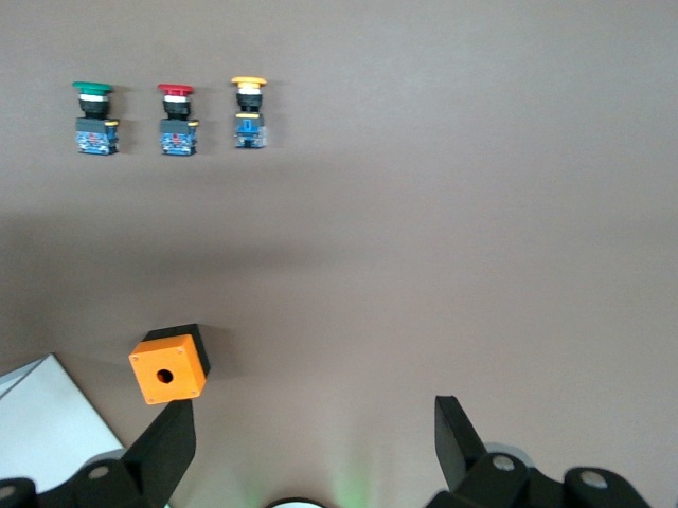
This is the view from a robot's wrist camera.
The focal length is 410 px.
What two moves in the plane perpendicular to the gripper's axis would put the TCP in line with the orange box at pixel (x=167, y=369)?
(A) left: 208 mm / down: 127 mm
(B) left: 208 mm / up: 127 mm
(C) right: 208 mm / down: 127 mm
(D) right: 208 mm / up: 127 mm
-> (A) left: 208 mm / down: 127 mm
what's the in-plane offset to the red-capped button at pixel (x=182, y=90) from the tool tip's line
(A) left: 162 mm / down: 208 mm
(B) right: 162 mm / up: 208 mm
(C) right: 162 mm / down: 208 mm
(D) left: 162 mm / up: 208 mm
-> (D) left: 162 mm / up: 208 mm
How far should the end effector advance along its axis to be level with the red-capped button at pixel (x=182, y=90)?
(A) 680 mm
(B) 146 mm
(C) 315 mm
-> (C) 315 mm
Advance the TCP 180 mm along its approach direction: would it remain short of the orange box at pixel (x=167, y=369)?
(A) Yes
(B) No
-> (A) Yes
